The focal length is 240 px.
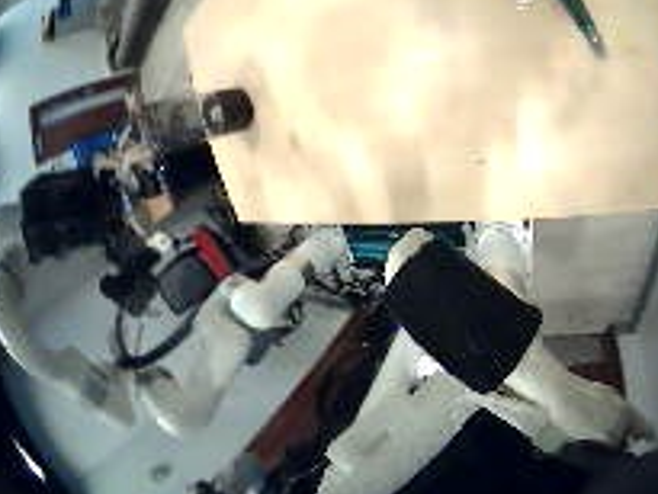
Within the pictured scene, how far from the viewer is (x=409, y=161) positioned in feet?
1.29

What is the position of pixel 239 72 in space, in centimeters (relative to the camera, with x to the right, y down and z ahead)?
(-26.0, -43.7, 52.2)

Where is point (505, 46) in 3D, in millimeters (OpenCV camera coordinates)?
(234, -267, 195)

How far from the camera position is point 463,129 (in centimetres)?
30.4

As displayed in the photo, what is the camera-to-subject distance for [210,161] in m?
2.38

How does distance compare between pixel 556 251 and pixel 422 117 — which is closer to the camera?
pixel 422 117

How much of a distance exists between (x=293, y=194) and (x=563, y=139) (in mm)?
598

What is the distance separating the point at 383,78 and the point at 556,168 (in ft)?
1.06

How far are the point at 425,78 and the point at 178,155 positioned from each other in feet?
9.16

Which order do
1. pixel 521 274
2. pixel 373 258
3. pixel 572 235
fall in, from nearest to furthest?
pixel 521 274
pixel 373 258
pixel 572 235

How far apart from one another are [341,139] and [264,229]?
198.6 centimetres

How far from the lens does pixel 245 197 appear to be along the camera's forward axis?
0.80 meters

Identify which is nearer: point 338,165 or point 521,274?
point 521,274

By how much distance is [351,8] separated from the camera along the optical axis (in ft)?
0.93

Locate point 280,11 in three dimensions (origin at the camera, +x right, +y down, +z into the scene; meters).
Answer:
(-0.132, -0.480, 0.359)

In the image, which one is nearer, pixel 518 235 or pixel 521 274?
pixel 521 274

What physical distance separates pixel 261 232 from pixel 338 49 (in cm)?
217.9

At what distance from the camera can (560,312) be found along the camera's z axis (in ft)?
3.40

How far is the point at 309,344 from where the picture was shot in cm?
188.6

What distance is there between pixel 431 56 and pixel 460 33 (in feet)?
0.19

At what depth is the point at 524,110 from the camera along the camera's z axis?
232 mm

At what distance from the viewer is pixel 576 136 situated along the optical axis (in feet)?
0.66

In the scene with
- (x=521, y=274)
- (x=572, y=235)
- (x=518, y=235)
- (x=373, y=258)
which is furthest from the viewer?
(x=572, y=235)
